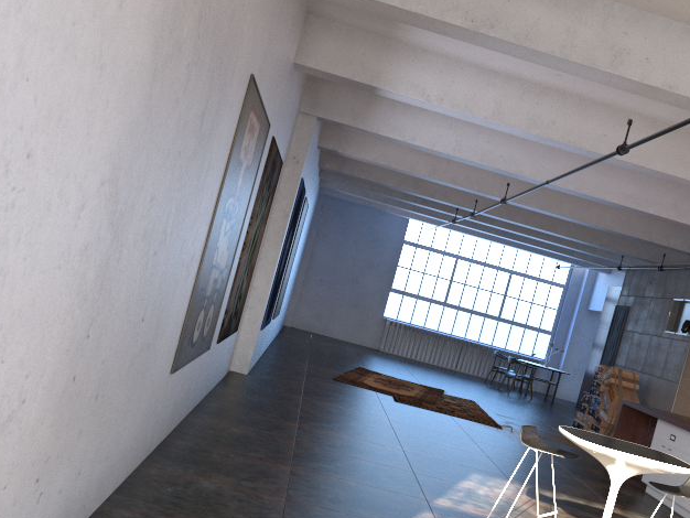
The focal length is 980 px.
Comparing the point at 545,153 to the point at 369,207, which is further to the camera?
the point at 369,207

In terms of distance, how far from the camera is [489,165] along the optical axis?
1282cm

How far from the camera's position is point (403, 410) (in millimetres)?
13360

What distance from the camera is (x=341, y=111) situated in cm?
1279

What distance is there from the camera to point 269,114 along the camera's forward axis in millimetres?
8837

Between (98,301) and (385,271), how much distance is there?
72.3 feet

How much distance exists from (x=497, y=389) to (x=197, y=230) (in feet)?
56.8

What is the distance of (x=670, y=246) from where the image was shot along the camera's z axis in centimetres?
1578

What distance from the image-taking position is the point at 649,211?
42.2 ft

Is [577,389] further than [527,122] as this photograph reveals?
Yes

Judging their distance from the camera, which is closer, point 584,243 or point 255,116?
point 255,116

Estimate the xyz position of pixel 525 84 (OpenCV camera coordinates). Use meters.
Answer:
(1.84, -1.78, 9.94)

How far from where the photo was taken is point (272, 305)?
1480cm

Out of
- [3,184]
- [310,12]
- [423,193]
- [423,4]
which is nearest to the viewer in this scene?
[3,184]

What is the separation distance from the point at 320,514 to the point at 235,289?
13.8 ft

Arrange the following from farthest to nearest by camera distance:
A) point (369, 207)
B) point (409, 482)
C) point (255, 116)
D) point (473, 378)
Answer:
point (369, 207) > point (473, 378) > point (409, 482) > point (255, 116)

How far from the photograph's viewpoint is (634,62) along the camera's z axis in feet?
23.1

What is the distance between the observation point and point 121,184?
380 cm

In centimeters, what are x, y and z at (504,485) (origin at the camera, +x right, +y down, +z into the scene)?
(154, 219, 925)

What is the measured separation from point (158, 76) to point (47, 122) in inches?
49.3

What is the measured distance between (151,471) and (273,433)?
2621 millimetres

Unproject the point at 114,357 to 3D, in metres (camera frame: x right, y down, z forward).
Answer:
(-1.05, 0.46, 4.57)

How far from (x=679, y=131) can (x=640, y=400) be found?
800cm
